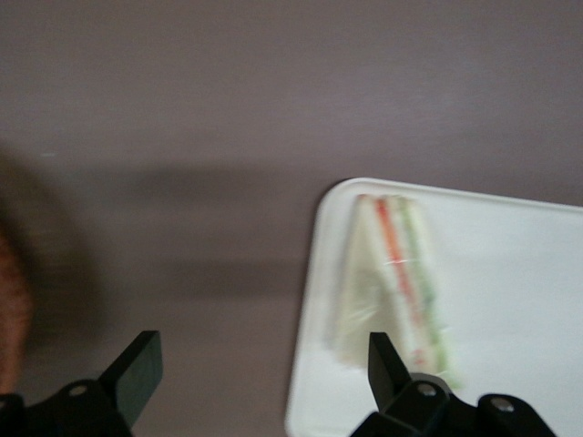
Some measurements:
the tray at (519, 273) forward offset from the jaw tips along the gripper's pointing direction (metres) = 0.145
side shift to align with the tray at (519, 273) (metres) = 0.213 to the right
